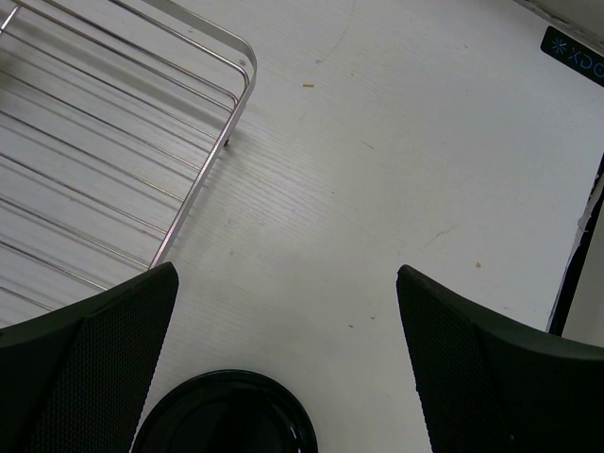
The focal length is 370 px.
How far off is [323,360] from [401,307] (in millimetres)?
212

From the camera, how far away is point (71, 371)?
0.081 metres

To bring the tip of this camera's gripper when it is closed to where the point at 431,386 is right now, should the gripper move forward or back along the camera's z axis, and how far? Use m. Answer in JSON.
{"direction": "back", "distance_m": 0.039}

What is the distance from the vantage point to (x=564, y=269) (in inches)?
15.12

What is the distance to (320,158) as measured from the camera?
0.354 meters

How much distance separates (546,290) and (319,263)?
0.242m

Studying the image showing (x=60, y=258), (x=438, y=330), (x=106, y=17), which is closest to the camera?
(x=438, y=330)

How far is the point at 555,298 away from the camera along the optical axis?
37.9cm

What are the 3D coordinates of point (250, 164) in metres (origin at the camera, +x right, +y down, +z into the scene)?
(-0.048, -0.062, 0.343)

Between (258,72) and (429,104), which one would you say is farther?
(429,104)

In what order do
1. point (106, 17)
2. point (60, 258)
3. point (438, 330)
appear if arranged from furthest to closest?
point (106, 17), point (60, 258), point (438, 330)

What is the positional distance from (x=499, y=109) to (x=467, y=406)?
387mm

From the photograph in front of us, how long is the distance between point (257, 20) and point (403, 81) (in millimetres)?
157

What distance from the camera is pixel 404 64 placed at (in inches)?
14.83

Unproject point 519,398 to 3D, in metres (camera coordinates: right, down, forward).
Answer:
(0.040, 0.030, 0.066)

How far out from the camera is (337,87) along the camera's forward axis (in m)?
0.363

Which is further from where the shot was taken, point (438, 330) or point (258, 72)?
point (258, 72)

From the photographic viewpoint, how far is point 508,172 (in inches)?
15.11

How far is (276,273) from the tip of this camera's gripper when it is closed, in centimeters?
18.9

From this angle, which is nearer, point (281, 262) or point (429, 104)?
point (281, 262)

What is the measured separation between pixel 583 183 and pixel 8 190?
561 millimetres

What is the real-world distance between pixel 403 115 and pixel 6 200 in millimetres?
367

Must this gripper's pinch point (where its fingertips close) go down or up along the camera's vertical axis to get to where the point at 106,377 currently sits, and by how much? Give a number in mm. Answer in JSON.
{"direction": "down", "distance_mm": 21}

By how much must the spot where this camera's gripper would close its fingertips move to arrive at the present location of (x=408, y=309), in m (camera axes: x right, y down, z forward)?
(0.045, 0.011, -0.015)

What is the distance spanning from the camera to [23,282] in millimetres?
304

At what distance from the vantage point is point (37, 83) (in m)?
0.320

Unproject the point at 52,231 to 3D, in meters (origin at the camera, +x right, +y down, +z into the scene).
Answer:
(-0.212, 0.000, 0.311)
